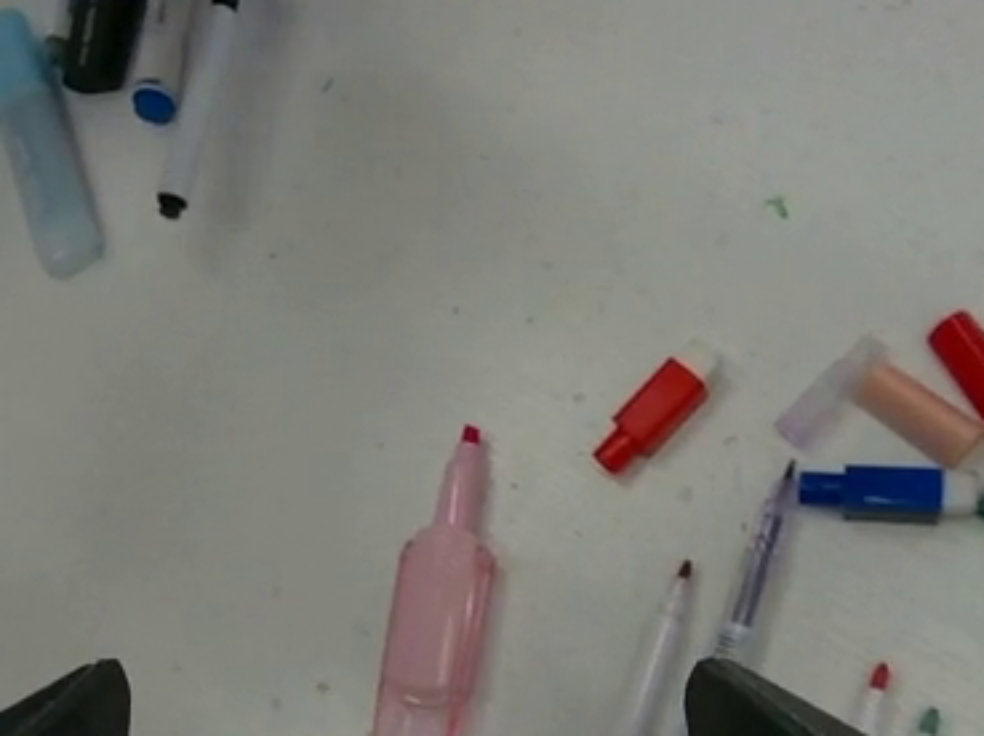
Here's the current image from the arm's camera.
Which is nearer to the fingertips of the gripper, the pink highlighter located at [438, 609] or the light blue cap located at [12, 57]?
The pink highlighter.
